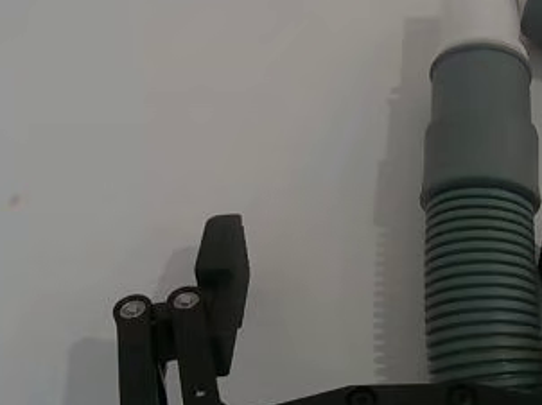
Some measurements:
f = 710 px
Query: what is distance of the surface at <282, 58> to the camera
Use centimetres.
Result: 16.9
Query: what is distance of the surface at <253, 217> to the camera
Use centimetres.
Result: 15.1
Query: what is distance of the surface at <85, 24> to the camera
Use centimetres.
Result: 17.5
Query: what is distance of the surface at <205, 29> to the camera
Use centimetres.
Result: 17.3
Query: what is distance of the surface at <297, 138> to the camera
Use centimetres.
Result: 15.9
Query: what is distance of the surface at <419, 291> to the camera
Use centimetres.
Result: 14.2
